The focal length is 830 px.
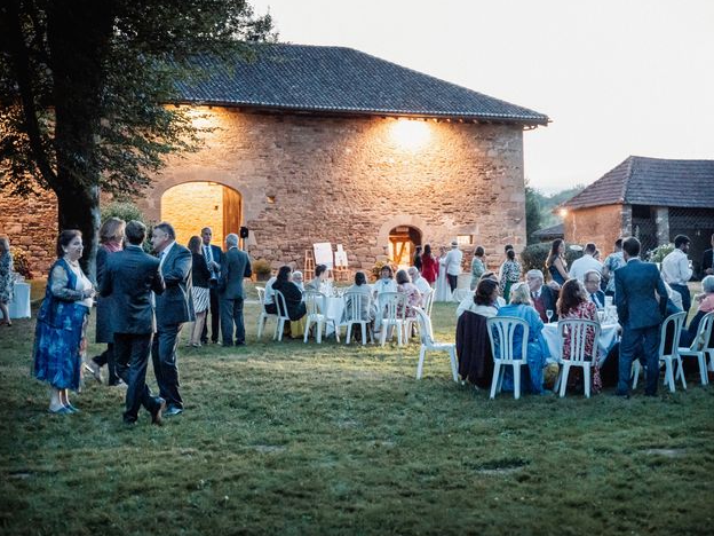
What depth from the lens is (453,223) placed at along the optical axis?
24.4m

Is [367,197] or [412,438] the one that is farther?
[367,197]

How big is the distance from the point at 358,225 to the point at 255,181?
320 cm

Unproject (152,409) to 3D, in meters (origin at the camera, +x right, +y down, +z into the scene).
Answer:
(-1.56, 1.08, 6.34)

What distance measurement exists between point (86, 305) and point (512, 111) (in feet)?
63.9

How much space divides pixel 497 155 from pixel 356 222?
4762 mm

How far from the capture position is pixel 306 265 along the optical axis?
76.2 feet

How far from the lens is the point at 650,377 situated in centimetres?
756

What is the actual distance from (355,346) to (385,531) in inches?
300

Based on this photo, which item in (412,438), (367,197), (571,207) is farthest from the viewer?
(571,207)

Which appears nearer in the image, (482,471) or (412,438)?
(482,471)

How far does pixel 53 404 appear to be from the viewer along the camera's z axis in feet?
22.7

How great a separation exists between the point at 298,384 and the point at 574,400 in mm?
2690

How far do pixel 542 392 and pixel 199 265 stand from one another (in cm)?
495

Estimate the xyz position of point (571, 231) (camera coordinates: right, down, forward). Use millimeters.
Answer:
(9058, -1522, 34973)

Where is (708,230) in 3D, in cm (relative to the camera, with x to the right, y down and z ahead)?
(1357, -143, 3194)

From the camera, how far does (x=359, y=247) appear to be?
2385 cm

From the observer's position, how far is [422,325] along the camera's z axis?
28.9 ft

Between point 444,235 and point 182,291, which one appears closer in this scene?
point 182,291

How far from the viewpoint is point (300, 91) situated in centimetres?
2348

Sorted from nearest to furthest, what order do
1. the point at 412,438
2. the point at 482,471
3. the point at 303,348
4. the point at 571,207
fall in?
the point at 482,471, the point at 412,438, the point at 303,348, the point at 571,207

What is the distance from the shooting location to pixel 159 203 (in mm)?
22333

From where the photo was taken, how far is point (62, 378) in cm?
681
